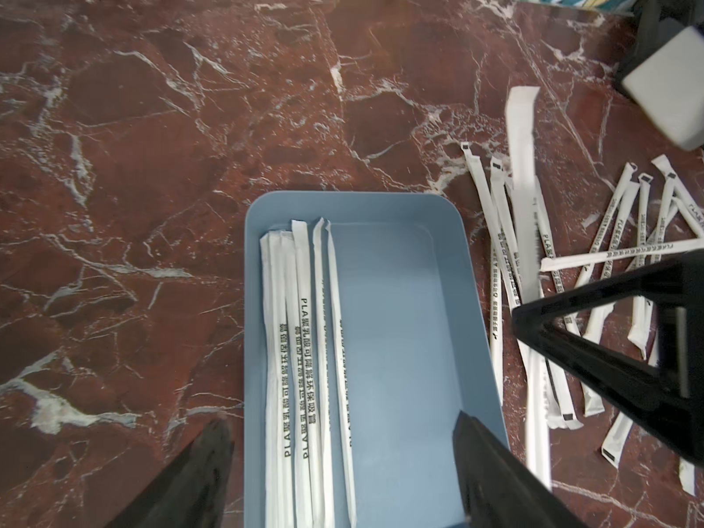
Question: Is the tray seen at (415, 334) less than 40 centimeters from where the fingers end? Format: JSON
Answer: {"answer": true}

